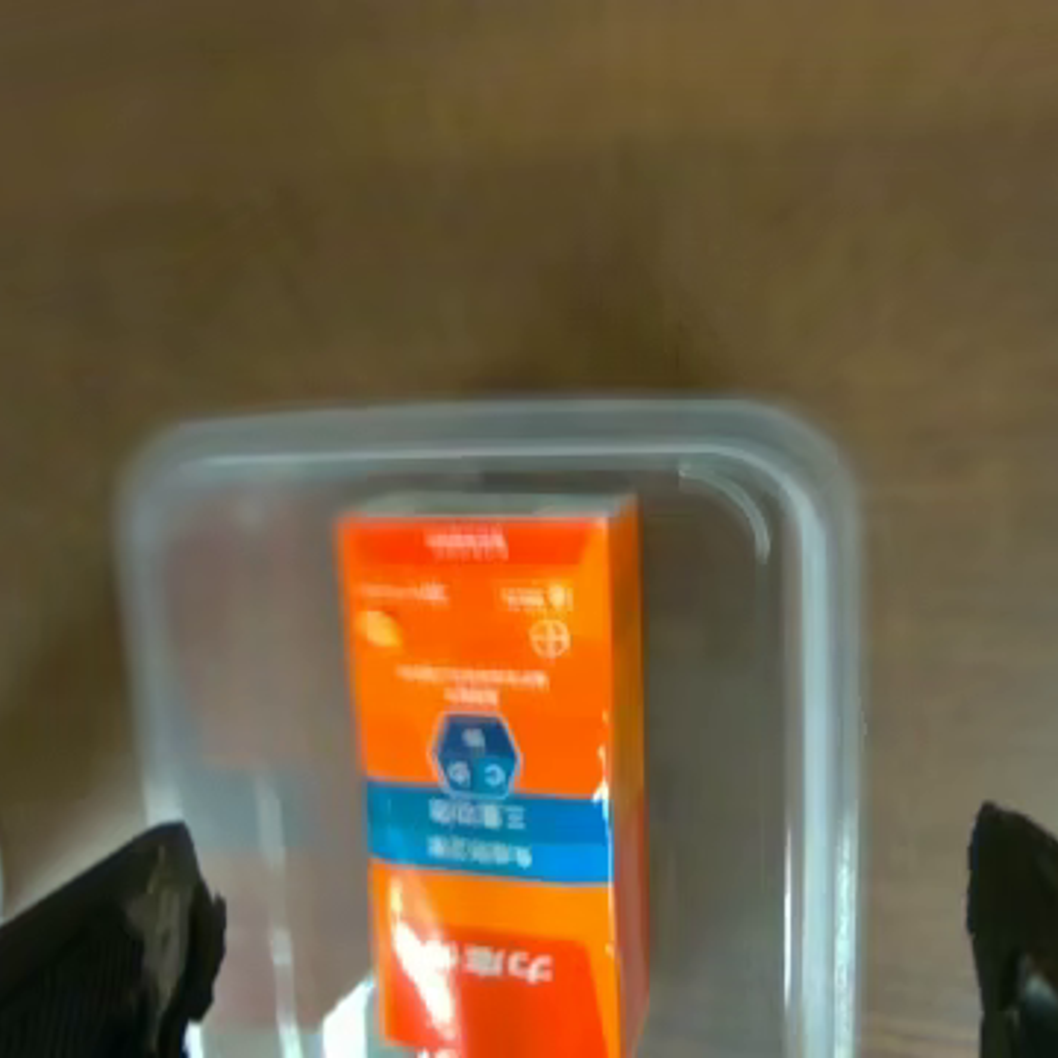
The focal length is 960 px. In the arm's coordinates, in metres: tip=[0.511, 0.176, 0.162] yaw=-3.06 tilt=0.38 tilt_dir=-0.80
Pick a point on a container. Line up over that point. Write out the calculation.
Container: pixel (245, 483)
Spot straight below the gripper: (705, 572)
Error right in the image ≈ -0.139 m
Error up in the image ≈ 0.020 m
Image right, in the arm's axes = (cos(yaw), sin(yaw)) = (cos(-3.06), sin(-3.06)) = (-0.997, -0.082)
Image up, in the arm's axes = (-sin(yaw), cos(yaw)) = (0.082, -0.997)
Move = error right × image right + error up × image up = -0.139 × (-0.997, -0.082) + 0.020 × (0.082, -0.997) = (0.140, -0.009) m
Target = tip + move = (0.511, 0.176) + (0.140, -0.009) = (0.651, 0.167) m
Distance to move = √(0.140² + (-0.009)²) = 0.140 m
Lined up before the move (within 0.02 m)? 0.140 ≥ 0.02, so no
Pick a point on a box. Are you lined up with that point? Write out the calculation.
Box: pixel (486, 577)
Spot straight below the gripper: (705, 572)
Error right in the image ≈ -0.047 m
Error up in the image ≈ 0.005 m
Image right, in the arm's axes = (cos(yaw), sin(yaw)) = (cos(-3.06), sin(-3.06)) = (-0.997, -0.082)
Image up, in the arm's axes = (-sin(yaw), cos(yaw)) = (0.082, -0.997)
Move = error right × image right + error up × image up = -0.047 × (-0.997, -0.082) + 0.005 × (0.082, -0.997) = (0.047, -0.001) m
Target = tip + move = (0.511, 0.176) + (0.047, -0.001) = (0.558, 0.175) m
Distance to move = √(0.047² + (-0.001)²) = 0.047 m
Lined up (within 0.02 m)? 0.047 ≥ 0.02, so no
